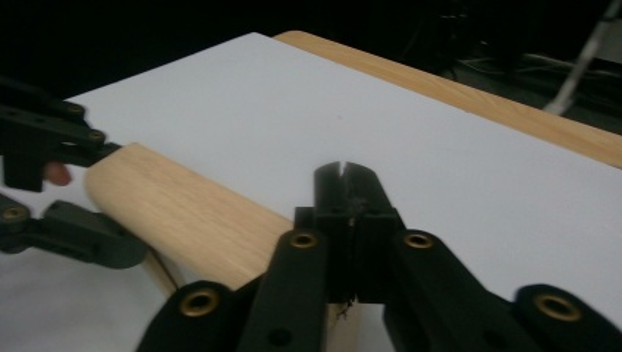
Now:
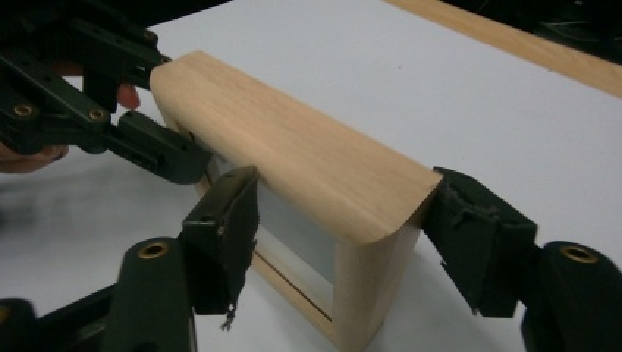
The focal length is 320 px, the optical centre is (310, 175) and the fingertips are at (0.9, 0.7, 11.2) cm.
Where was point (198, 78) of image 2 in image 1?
[134, 176]
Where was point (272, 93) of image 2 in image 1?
[209, 185]
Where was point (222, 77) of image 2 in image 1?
[159, 172]
